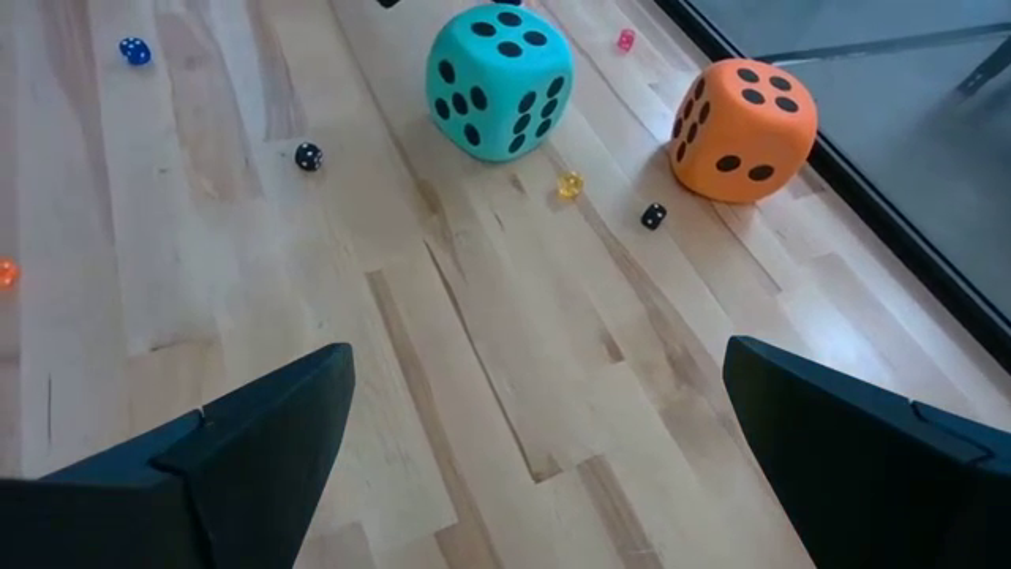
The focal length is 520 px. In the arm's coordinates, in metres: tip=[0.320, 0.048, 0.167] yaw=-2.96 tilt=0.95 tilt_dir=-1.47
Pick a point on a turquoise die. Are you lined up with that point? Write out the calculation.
Turquoise die: pixel (499, 57)
Where the gripper would land if lowered vertically: (483, 517)
Offset right in the picture ≈ -0.003 m
Offset up in the picture ≈ 0.254 m
Picture right, in the arm's axes = (cos(yaw), sin(yaw)) = (cos(-2.96), sin(-2.96)) = (-0.984, -0.181)
Picture up, in the arm's axes = (-sin(yaw), cos(yaw)) = (0.181, -0.984)
Move = offset right × picture right + offset up × picture up = -0.003 × (-0.984, -0.181) + 0.254 × (0.181, -0.984) = (0.049, -0.249) m
New position = tip + move = (0.320, 0.048) + (0.049, -0.249) = (0.369, -0.201) m
Length of the move = √(0.049² + (-0.249)²) = 0.254 m
Lined up (within 0.02 m)? 0.254 ≥ 0.02, so no
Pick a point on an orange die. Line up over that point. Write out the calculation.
Orange die: pixel (746, 125)
Where the gripper would land if lowered vertically: (483, 517)
Offset right in the picture ≈ 0.172 m
Offset up in the picture ≈ 0.243 m
Picture right, in the arm's axes = (cos(yaw), sin(yaw)) = (cos(-2.96), sin(-2.96)) = (-0.984, -0.181)
Picture up, in the arm's axes = (-sin(yaw), cos(yaw)) = (0.181, -0.984)
Move = offset right × picture right + offset up × picture up = 0.172 × (-0.984, -0.181) + 0.243 × (0.181, -0.984) = (-0.125, -0.270) m
New position = tip + move = (0.320, 0.048) + (-0.125, -0.270) = (0.195, -0.222) m
Length of the move = √((-0.125)² + (-0.270)²) = 0.298 m
Lined up already (within 0.02 m)? 0.298 ≥ 0.02, so no
